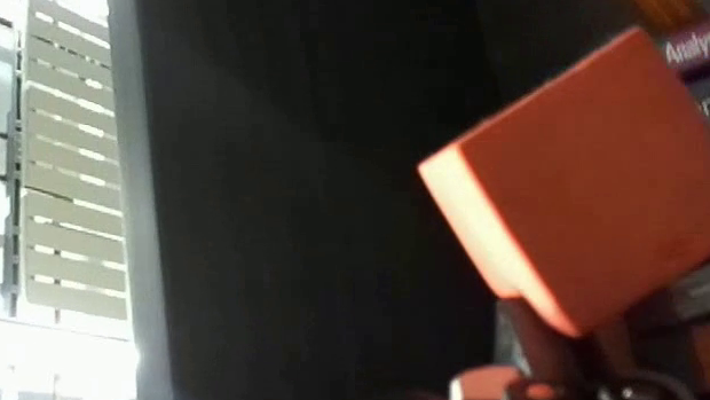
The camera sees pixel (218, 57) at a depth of 42.5cm.
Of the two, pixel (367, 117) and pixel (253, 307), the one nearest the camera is pixel (253, 307).
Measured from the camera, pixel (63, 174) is 379.9cm away.
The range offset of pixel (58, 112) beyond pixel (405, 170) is 340.9cm.
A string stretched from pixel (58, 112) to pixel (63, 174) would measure 31.7cm.
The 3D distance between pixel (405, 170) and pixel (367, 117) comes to 4.0cm.
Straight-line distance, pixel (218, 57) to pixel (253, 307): 13.1cm.
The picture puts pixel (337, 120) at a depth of 48.3cm.
